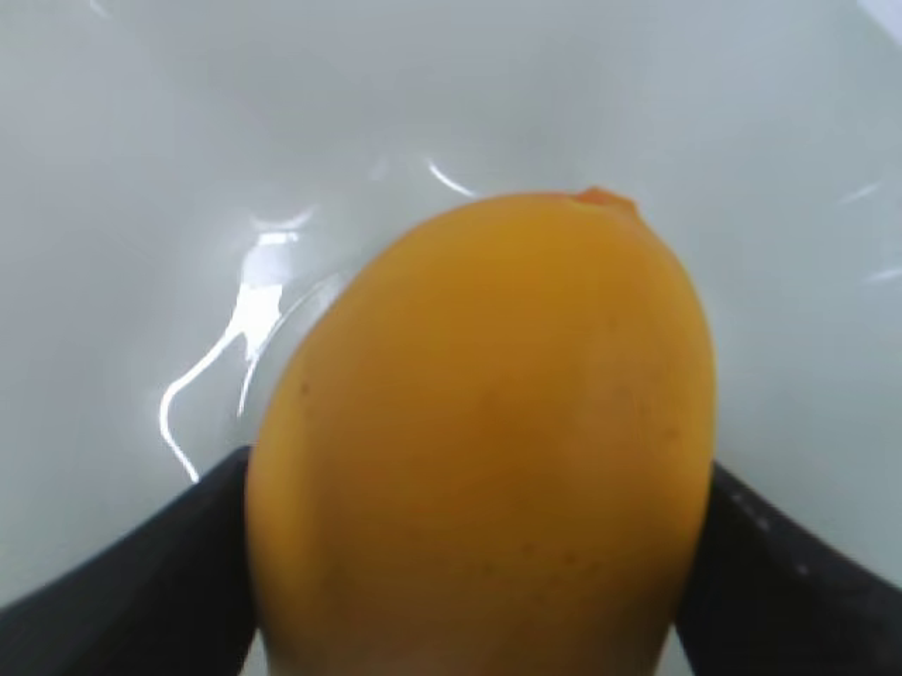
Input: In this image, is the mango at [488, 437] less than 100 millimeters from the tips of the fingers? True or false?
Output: True
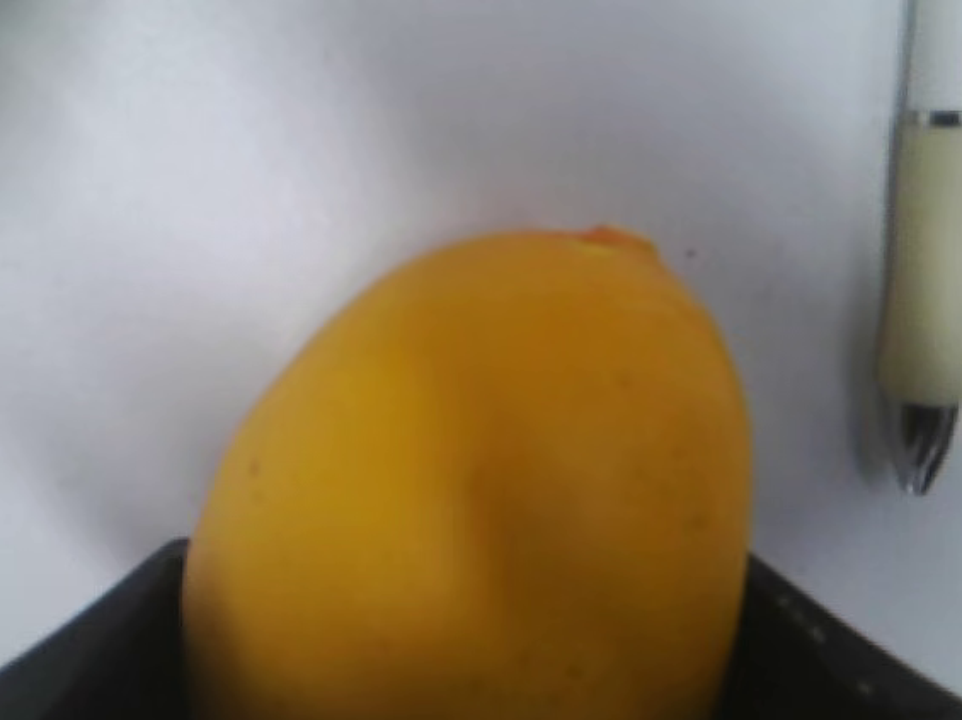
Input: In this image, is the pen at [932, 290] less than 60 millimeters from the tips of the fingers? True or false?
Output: False
